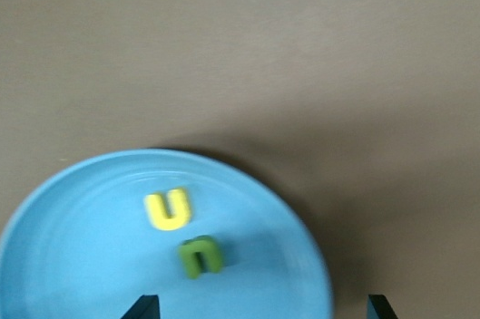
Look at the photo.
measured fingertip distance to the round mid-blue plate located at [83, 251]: 0.130m
